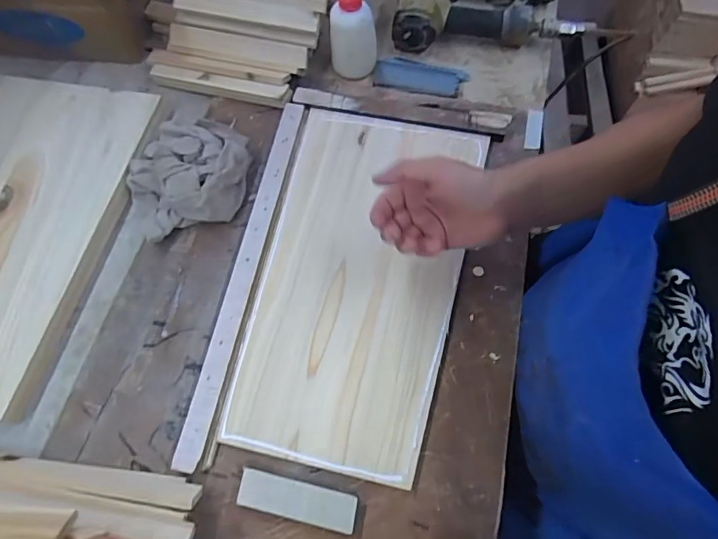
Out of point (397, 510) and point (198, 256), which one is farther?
point (198, 256)

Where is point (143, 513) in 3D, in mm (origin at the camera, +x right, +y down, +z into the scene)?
(-185, 209, 402)

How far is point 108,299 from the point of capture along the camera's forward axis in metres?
0.550

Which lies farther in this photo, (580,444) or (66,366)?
(66,366)

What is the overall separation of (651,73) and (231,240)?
121.1 cm

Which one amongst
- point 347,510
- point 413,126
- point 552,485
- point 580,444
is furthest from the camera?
point 413,126

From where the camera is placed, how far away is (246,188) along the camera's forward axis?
58.9cm

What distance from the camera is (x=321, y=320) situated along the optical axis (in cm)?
51.6

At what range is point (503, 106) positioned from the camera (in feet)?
2.092

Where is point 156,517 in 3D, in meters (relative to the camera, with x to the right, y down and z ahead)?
(-0.173, 0.211, 0.399)

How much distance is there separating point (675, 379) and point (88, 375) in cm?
53.1

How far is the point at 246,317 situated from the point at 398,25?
44.6 centimetres

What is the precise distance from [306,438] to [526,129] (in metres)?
0.470

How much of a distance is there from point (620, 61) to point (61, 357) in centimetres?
148.2

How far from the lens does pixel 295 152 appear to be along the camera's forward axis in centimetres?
59.5

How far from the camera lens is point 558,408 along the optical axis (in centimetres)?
37.1

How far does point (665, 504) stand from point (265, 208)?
18.21 inches

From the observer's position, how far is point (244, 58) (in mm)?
646

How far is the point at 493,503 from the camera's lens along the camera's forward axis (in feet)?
1.432

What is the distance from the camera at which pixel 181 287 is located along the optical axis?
54.2 cm

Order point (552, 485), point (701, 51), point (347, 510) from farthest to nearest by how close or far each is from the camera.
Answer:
point (701, 51)
point (552, 485)
point (347, 510)

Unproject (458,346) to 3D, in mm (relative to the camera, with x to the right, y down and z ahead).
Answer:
(107, 83, 499)
